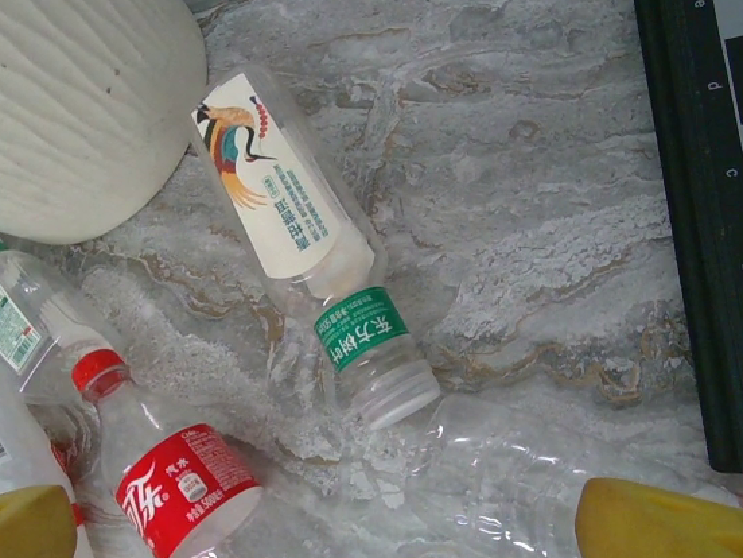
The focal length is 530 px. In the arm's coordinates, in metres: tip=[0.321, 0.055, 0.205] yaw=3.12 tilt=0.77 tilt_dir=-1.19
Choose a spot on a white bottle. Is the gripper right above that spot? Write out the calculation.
White bottle: pixel (321, 258)
Spot straight below the gripper: (462, 466)
Offset right in the picture ~ -0.048 m
Offset up in the picture ~ 0.096 m
Picture right, in the arm's axes = (cos(yaw), sin(yaw)) = (cos(3.12), sin(3.12)) = (-1.000, 0.022)
Picture up, in the arm's axes = (-sin(yaw), cos(yaw)) = (-0.022, -1.000)
Move = offset right * picture right + offset up * picture up = -0.048 * (-1.000, 0.022) + 0.096 * (-0.022, -1.000) = (0.046, -0.097) m
New position = tip + move = (0.321, 0.055) + (0.046, -0.097) = (0.367, -0.042) m
Length of the move = sqrt(0.046**2 + (-0.097)**2) = 0.107 m
Lined up (within 0.02 m)? 0.107 >= 0.02, so no
